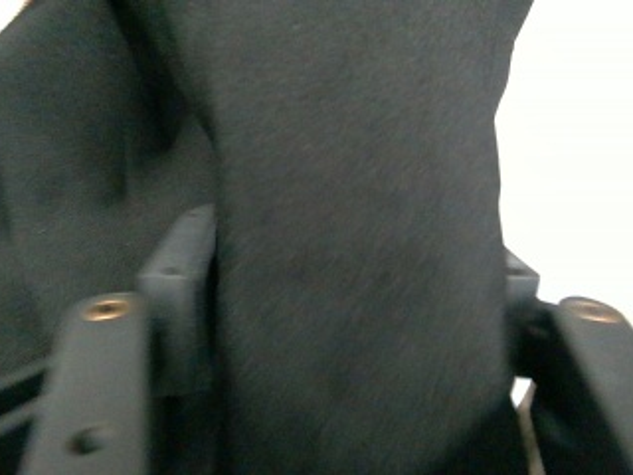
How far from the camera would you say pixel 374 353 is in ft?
0.25

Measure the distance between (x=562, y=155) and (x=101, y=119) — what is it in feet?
0.58

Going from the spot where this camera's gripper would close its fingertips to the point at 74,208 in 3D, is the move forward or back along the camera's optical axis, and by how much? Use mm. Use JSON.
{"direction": "forward", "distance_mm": 37}

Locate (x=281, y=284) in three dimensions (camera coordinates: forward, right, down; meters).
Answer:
(0.078, -0.006, 0.008)

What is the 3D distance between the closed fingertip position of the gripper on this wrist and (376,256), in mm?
34

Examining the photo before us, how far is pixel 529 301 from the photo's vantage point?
79 millimetres

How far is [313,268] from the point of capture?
0.256ft

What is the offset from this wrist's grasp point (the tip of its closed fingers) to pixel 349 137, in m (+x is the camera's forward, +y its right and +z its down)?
(-0.030, 0.002, -0.021)

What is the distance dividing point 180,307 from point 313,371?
25 millimetres

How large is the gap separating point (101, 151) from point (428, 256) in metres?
0.13

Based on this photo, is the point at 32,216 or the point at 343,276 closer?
the point at 343,276

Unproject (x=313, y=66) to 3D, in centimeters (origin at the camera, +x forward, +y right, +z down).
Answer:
(8.5, -0.1, -3.4)

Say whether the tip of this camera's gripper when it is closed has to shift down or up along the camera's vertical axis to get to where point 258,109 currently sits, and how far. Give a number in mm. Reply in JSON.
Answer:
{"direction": "up", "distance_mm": 27}

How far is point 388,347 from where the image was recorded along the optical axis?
76 millimetres

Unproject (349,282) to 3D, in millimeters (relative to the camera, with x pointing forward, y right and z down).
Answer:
(78, 6, 8)

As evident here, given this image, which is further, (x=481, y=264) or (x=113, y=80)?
(x=113, y=80)

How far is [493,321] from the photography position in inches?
3.02

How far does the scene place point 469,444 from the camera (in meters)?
0.07

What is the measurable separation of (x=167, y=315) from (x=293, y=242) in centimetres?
2.6

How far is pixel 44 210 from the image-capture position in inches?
5.78

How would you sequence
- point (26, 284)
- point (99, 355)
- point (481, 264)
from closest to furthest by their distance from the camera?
1. point (99, 355)
2. point (481, 264)
3. point (26, 284)

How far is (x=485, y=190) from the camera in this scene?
0.08 metres

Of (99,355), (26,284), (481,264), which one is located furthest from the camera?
(26,284)

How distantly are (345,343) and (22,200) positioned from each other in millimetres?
133

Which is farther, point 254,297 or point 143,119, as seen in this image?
point 143,119

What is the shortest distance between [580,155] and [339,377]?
14.7cm

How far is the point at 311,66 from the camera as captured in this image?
0.278 ft
